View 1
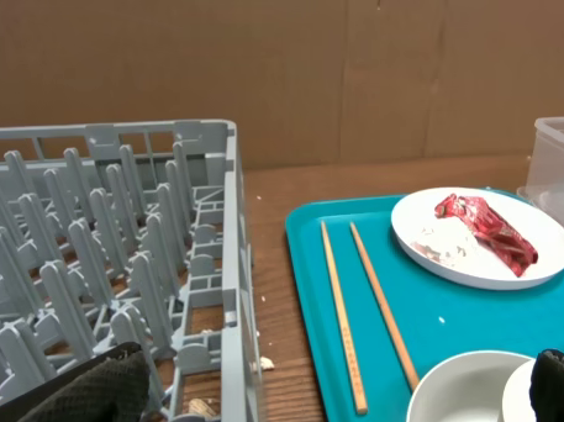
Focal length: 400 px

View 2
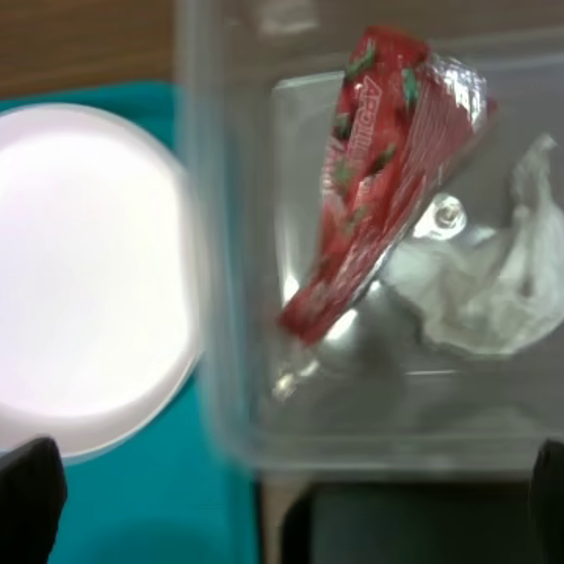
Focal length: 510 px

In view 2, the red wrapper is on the right.
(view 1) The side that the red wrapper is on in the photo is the right.
